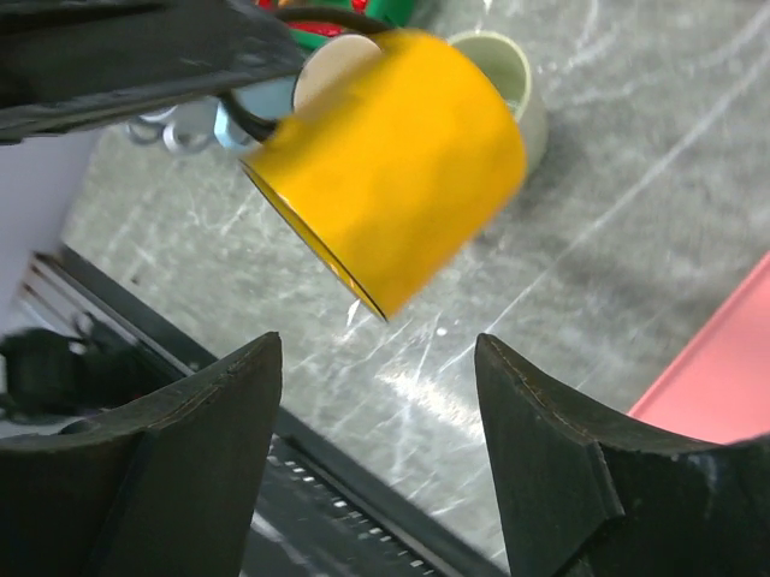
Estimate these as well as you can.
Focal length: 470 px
Query: Which is closer to the end-of-arm tool, the pink tray at [712, 393] or the yellow mug at [404, 156]?
Result: yellow mug
